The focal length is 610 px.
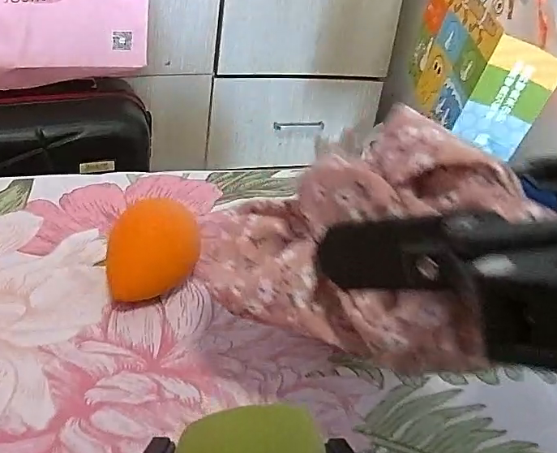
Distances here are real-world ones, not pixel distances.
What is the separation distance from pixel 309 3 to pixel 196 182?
749 millimetres

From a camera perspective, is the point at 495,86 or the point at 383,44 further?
the point at 383,44

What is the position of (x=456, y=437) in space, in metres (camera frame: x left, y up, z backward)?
(-0.071, -0.081, -0.222)

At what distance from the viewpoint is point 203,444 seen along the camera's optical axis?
0.419 ft

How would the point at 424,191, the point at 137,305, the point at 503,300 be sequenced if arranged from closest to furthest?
the point at 503,300 < the point at 424,191 < the point at 137,305

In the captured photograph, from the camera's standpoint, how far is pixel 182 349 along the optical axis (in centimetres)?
24.1

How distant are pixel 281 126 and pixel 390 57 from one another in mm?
253

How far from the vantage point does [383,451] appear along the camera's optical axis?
0.211 metres

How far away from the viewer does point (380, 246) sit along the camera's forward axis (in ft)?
0.455

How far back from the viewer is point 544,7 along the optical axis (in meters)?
0.710

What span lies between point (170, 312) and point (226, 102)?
2.748 ft

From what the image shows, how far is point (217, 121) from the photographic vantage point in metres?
1.070

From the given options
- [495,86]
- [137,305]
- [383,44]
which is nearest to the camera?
[137,305]

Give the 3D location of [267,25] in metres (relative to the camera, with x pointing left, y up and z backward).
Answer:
(0.015, 0.347, -1.006)

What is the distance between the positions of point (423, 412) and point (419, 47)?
0.772 metres

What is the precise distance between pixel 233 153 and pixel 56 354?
2.987 ft

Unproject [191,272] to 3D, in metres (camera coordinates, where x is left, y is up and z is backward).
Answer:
(0.039, -0.020, -0.268)

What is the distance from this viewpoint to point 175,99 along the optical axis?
3.332 feet

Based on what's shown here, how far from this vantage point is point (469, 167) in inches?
6.41

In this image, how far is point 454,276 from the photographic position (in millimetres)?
121

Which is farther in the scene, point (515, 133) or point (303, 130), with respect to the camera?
point (303, 130)

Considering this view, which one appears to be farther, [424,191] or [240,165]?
[240,165]

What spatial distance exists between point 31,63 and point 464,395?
2.272 ft
